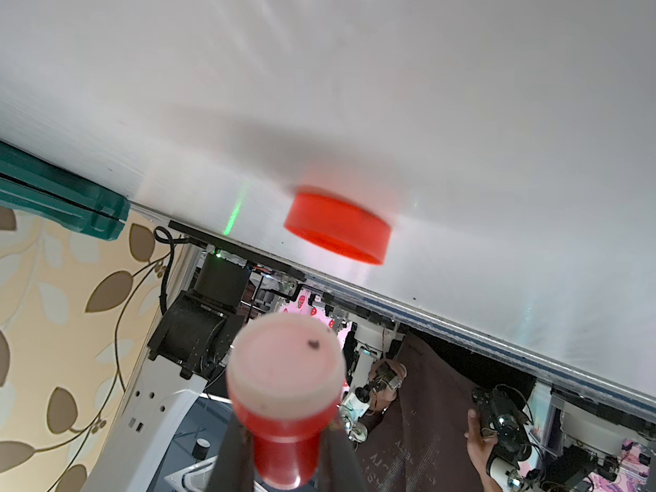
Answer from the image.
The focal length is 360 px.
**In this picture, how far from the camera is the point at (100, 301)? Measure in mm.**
approximately 626 mm

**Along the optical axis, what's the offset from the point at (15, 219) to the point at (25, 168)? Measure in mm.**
approximately -160 mm

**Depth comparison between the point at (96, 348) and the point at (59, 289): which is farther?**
the point at (96, 348)

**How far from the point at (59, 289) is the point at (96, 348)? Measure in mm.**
approximately 148 mm

